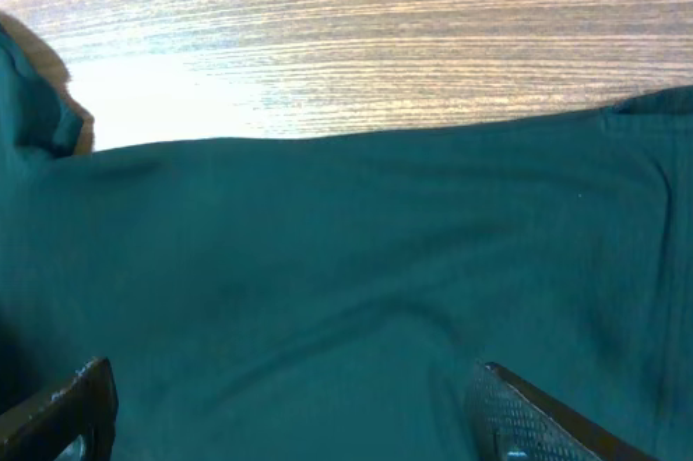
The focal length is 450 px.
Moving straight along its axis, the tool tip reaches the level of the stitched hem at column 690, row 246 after 0.111 meters.
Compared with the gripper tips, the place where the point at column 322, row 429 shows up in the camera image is lower.
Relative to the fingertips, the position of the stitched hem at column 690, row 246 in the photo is higher.
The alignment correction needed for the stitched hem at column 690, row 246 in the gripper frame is 0.178 meters to the right and 0.027 meters down.
